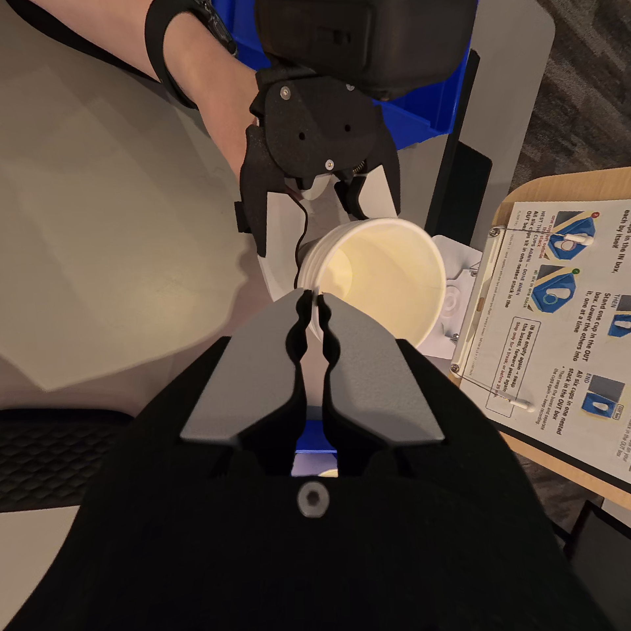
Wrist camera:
Which one's further back, point 304,103 or point 391,445? point 304,103
is point 533,479 further away than 400 centimetres from cam
True or false? false
Range to point 225,382? Roughly is fine. Don't use digits. eight centimetres
Depth to point 285,405, please. Roughly is fine. Don't use digits. seven centimetres
How far off is point 271,404 from whoever took this picture? Roughly is fine. Don't use digits. seven centimetres
